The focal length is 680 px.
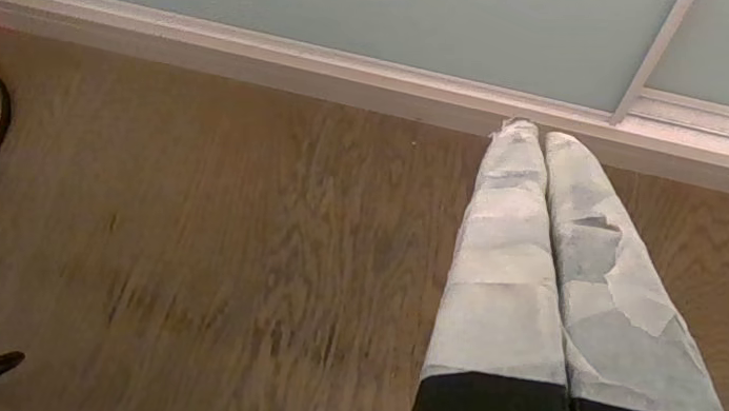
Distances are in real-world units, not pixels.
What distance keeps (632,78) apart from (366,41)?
0.913 ft

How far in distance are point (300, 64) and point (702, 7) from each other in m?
0.434

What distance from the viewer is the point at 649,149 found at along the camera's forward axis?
726 mm

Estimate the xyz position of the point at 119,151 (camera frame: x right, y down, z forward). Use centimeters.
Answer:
(-27.1, -6.2, 81.6)

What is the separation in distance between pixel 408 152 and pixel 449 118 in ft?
0.204

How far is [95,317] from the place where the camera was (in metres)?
0.752

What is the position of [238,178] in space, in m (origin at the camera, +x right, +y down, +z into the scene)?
(-0.138, -0.031, 0.797)

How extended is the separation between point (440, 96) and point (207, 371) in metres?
0.378

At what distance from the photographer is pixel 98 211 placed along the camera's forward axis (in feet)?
2.602

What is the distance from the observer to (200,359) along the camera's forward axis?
2.396 feet

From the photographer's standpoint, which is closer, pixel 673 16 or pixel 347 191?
pixel 673 16

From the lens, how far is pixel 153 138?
821mm

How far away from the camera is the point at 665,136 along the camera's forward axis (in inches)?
27.44

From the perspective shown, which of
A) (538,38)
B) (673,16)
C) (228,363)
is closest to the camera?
(673,16)

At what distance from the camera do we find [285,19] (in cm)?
73.0

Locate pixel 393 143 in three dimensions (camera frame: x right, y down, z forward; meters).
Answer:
(0.037, -0.072, 0.802)

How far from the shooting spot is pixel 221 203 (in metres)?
0.788

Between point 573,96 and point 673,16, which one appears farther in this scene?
point 573,96

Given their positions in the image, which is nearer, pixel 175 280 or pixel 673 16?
pixel 673 16

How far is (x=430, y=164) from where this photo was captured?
0.791 m

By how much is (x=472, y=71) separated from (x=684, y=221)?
0.306 m

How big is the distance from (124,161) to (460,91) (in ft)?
1.263

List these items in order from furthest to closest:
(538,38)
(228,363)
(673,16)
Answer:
(228,363) → (538,38) → (673,16)
